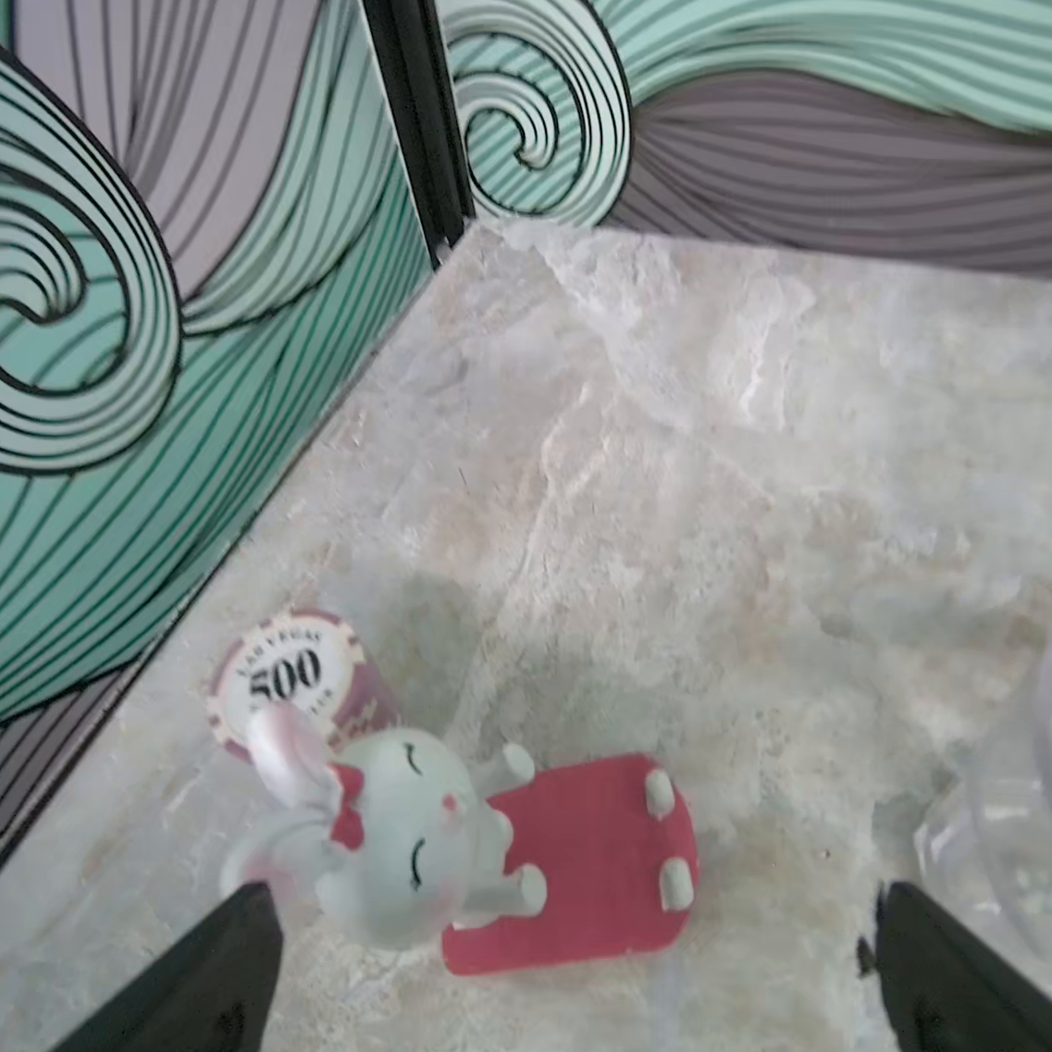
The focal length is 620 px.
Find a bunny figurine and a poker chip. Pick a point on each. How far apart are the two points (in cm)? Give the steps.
Bunny figurine: at (410, 847), depth ≈ 12.6 cm
Poker chip: at (285, 669), depth ≈ 16.4 cm
Offset in the image plane ≈ 5.1 cm
Depth offset = 16.4 - 12.6 = 3.8 cm
Total distance = √(offset in the image plane² + depth offset²) = √(5.1² + 3.8²) = 6.4 cm
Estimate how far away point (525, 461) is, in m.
0.292
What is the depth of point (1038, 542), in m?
0.245
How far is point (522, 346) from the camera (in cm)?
33.8
